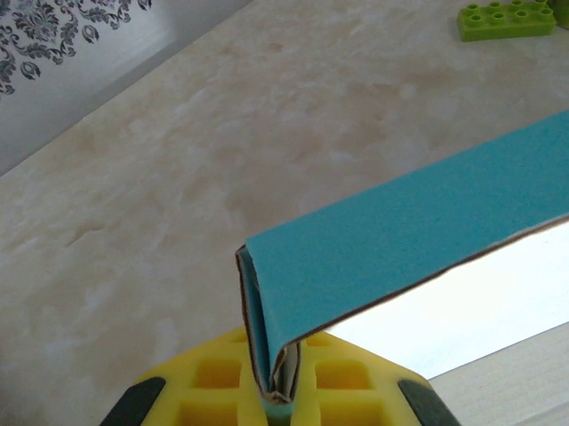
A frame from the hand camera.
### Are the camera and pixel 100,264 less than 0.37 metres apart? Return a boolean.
True

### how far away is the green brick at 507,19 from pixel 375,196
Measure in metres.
0.303

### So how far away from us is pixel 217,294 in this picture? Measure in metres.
0.201

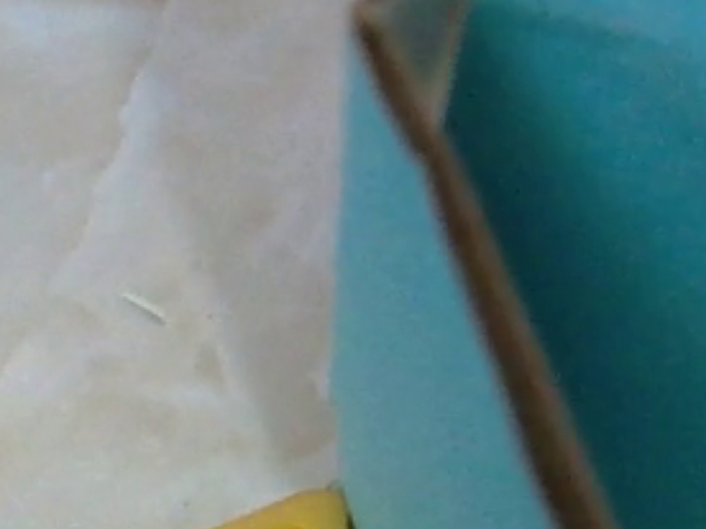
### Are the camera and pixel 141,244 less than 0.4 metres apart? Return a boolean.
True

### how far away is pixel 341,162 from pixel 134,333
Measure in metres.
0.041

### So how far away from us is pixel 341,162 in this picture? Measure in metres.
0.159

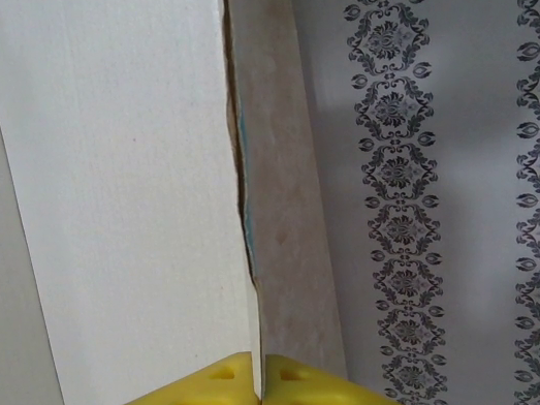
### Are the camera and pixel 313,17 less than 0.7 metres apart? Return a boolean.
True

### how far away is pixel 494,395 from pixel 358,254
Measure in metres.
0.198

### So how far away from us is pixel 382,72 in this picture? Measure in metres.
0.377

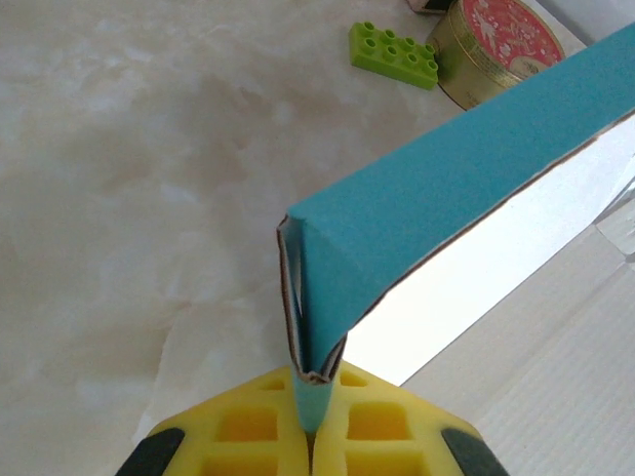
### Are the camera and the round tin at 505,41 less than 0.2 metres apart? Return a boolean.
False

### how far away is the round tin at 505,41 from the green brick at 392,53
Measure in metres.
0.081

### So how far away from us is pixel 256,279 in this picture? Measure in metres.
0.181

